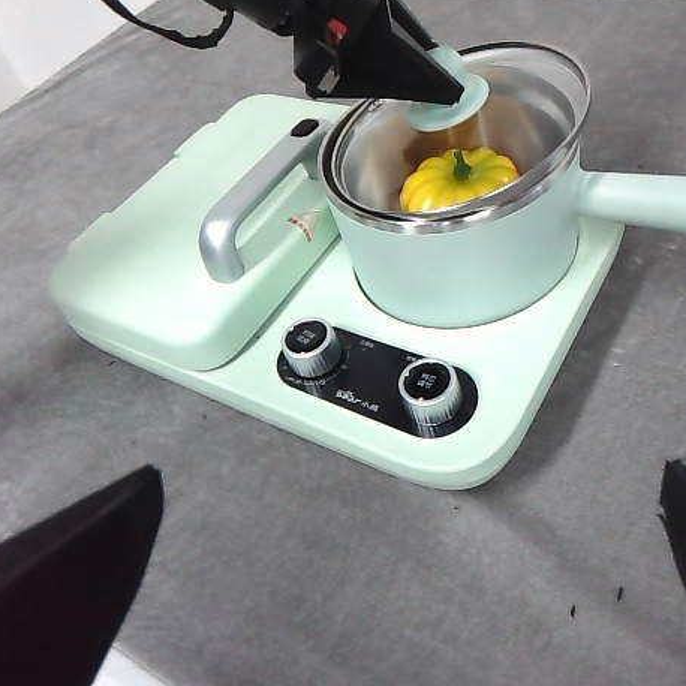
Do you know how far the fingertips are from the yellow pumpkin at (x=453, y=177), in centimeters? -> Around 33.6 centimeters, I'd say.
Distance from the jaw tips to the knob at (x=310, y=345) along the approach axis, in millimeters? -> 272 millimeters in the pointing direction.
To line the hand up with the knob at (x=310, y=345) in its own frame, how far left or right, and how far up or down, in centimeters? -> Go 6.1 centimeters to the left and 8.7 centimeters down.
